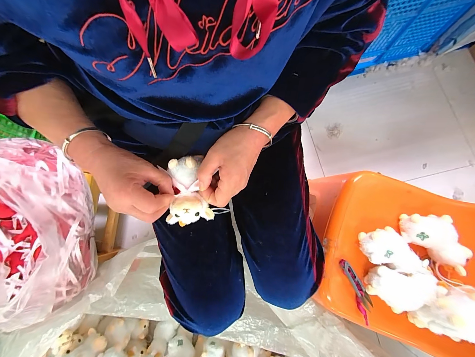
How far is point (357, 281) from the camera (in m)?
0.399
